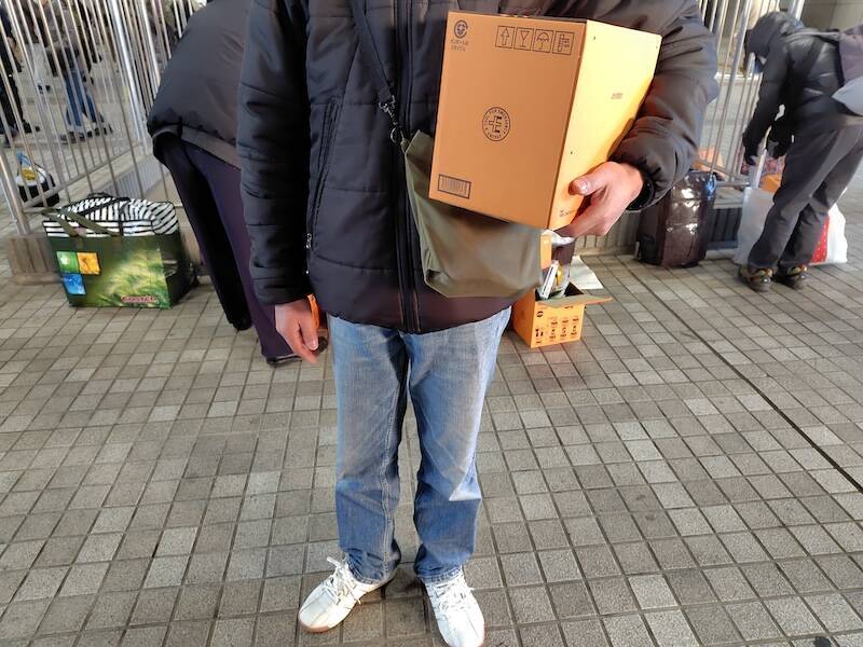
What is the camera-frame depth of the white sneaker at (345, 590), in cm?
140.4
